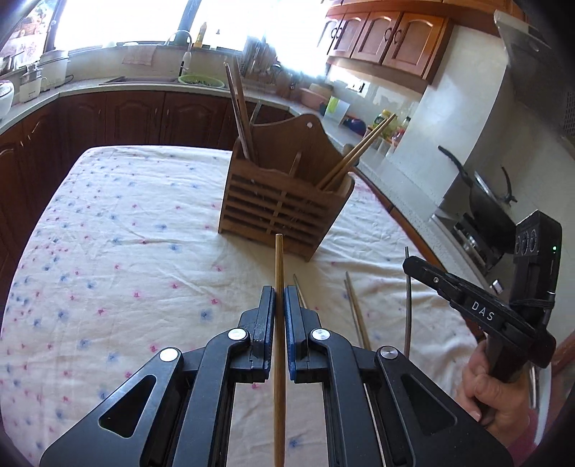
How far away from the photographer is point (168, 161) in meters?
0.400

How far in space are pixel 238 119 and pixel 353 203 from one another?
0.397 meters

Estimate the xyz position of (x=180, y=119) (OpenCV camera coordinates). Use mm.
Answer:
(-527, -637, 1017)

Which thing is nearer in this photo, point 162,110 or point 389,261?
point 389,261

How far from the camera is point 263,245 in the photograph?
1.041 feet

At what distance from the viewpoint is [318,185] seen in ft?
0.955

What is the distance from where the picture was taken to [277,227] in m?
0.293

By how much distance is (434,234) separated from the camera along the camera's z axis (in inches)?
18.00

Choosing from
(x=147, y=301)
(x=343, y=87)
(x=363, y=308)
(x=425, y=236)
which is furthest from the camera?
(x=343, y=87)

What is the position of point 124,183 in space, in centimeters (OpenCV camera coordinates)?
(-26.5, -9.1, 31.2)

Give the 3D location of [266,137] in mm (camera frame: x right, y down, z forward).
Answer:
(-14, -130, 274)

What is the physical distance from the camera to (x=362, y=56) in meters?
0.900

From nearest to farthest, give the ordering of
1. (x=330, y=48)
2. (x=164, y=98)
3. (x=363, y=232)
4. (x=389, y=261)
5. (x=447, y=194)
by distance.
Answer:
(x=389, y=261) < (x=363, y=232) < (x=447, y=194) < (x=164, y=98) < (x=330, y=48)

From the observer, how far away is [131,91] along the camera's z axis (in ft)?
2.573

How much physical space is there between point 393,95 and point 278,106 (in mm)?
746

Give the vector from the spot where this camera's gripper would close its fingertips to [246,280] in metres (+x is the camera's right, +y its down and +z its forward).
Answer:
(-0.037, 0.019, 0.134)

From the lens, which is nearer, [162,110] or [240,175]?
[240,175]

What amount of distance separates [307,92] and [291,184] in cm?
155.2

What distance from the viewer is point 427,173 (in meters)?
0.738

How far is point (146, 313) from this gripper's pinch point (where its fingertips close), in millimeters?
150

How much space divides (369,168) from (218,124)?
882 mm

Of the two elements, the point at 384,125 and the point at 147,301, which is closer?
the point at 147,301

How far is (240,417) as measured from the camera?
0.145 m

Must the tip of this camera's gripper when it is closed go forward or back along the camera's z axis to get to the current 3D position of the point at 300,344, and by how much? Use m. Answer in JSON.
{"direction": "back", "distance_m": 0.060}

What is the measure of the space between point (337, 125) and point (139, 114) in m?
1.132

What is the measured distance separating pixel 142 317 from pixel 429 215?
0.720 m

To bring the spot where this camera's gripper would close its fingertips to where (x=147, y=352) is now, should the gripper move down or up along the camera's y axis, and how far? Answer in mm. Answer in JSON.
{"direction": "down", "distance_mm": 74}
